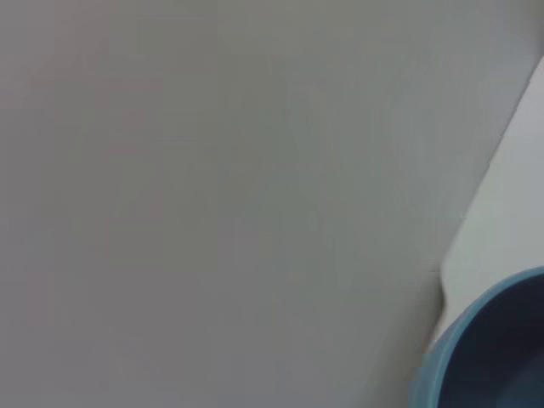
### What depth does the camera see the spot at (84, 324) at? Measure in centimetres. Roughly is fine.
It's roughly 30 cm from the lens.

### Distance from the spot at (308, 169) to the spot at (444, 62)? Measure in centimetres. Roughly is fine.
They're about 23 cm apart.

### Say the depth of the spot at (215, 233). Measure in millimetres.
Maybe 360 mm.

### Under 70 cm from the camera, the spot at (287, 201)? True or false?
true

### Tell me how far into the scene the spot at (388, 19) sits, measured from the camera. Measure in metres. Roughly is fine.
Estimated at 0.49 m.

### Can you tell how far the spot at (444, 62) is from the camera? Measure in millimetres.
Looks like 541 mm.

